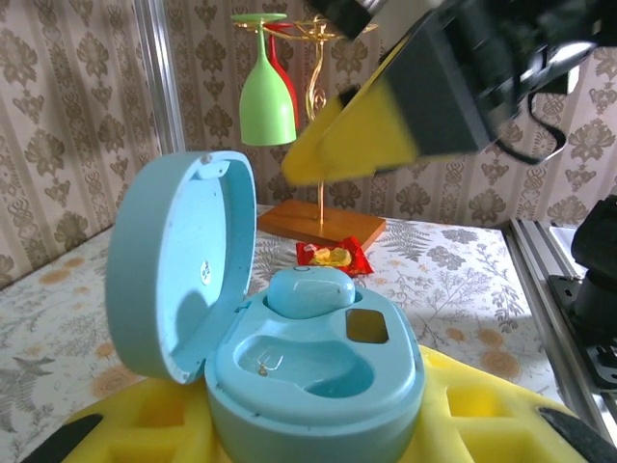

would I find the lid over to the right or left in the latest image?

Left

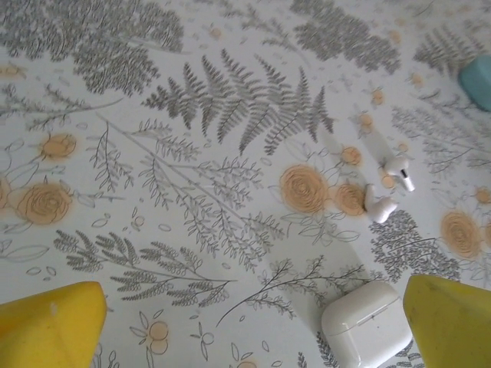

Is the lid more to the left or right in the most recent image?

Right

